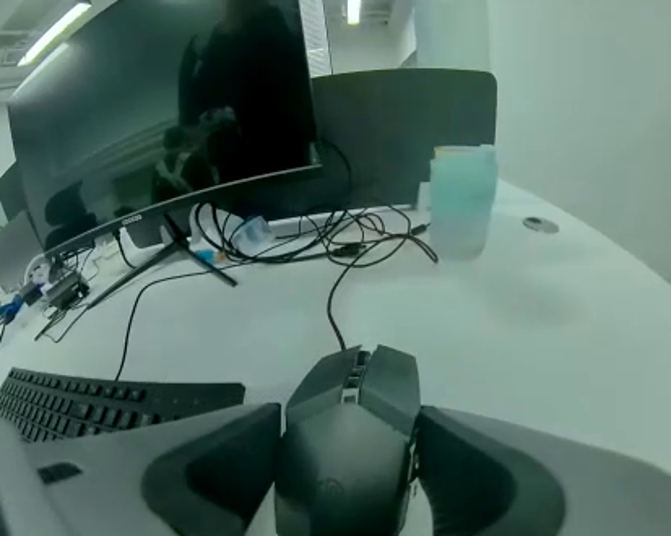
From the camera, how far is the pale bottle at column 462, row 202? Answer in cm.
25.3 cm

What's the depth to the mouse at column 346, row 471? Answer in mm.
64 mm

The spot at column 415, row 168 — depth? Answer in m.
0.412 m

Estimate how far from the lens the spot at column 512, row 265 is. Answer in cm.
27.3 cm

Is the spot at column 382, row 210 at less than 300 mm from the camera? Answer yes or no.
No

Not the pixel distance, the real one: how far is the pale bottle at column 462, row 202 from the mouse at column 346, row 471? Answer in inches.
10.8 in

